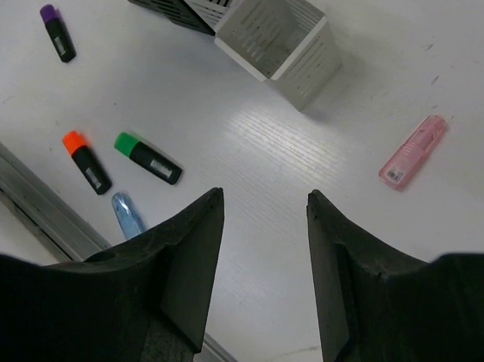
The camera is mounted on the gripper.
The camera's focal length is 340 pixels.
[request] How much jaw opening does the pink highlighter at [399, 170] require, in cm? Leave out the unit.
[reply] 2.5
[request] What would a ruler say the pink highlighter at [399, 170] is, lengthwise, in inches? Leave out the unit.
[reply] 3.3
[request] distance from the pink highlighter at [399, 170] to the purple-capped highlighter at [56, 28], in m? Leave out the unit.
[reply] 0.542
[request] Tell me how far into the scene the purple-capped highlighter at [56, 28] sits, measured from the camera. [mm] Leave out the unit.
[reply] 519
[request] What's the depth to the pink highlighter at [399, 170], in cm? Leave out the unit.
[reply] 33.5
